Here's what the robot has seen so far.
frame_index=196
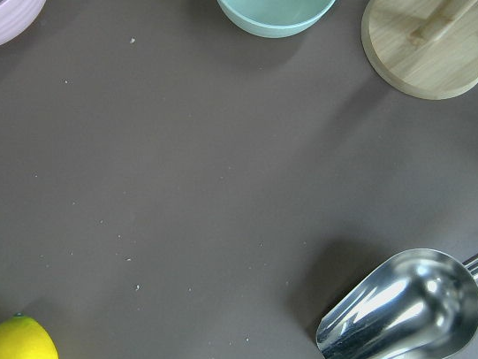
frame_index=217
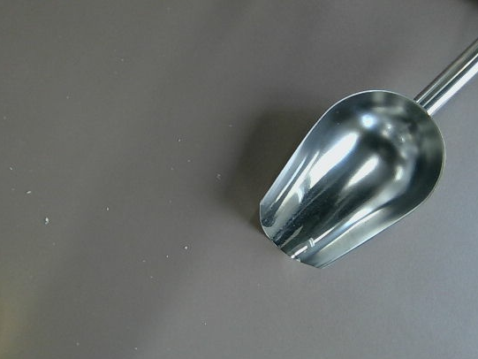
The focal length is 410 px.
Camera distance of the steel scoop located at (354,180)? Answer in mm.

320 mm

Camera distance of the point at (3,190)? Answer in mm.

326 mm

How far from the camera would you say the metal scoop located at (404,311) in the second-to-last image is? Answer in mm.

382 mm

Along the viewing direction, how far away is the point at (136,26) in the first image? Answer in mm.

438 mm

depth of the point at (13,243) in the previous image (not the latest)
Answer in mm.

386 mm

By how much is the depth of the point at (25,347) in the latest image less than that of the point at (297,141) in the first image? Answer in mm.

106 mm

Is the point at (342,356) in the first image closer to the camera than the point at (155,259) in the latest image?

no

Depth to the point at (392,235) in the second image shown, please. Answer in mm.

335 mm

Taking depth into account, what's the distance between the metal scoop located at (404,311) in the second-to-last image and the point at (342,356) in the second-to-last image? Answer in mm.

71 mm

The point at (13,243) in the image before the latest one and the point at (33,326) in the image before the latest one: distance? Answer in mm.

88 mm

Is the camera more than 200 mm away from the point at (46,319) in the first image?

yes

